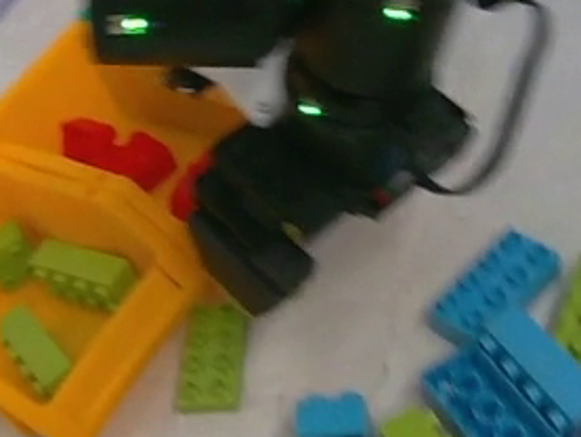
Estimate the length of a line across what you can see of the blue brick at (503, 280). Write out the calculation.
Physical size: about 6.6 cm
Opposite edges: (447, 337), (540, 244)
Size in the image = sqrt((540 - 447)^2 + (337 - 244)^2) = 132 px
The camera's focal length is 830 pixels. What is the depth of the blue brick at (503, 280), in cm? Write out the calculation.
Depth = focal length * physical size / size in the image = 830 * 6.6 / 132 = 41.5 cm
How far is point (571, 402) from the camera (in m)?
0.34
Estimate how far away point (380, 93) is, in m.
0.29
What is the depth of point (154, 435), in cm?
43.2
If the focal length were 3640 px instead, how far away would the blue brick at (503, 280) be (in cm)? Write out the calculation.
Depth = focal length * physical size / size in the image = 3640 * 6.6 / 132 = 182.0 cm
